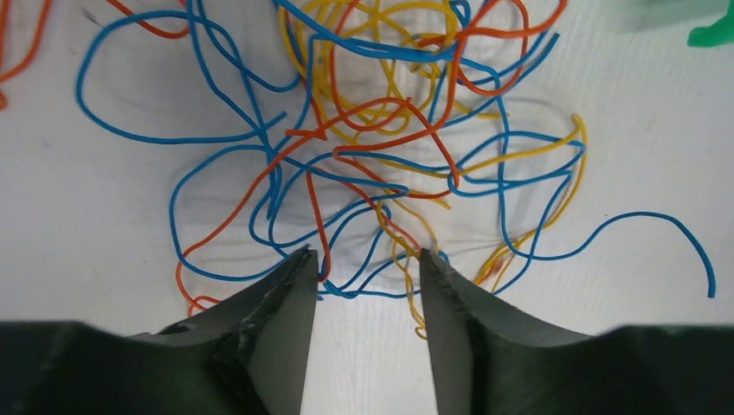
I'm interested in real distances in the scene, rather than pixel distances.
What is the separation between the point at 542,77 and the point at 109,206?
0.617 feet

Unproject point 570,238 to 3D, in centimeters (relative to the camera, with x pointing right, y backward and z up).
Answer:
(10.9, -20.2, -1.5)

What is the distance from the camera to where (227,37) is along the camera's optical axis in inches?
5.20

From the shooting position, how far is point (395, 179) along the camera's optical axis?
169mm

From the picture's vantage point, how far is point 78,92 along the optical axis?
0.134 meters

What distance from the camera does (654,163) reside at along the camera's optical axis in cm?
18.6

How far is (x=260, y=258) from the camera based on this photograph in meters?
0.179

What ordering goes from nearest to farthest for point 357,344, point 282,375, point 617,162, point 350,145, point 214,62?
point 282,375 → point 214,62 → point 350,145 → point 617,162 → point 357,344

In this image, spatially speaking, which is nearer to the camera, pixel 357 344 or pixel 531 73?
pixel 531 73

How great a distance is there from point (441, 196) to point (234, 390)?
0.129 meters

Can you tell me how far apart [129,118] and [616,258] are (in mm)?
252

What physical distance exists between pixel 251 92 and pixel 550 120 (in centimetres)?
12.7

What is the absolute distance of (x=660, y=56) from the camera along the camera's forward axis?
0.522 feet

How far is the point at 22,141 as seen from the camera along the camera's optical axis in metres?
0.139

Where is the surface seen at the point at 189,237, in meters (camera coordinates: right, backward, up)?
(-0.081, -0.168, -0.012)

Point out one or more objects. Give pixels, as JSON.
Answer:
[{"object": "cables", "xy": [451, 181]}]

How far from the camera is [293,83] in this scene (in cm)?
14.2
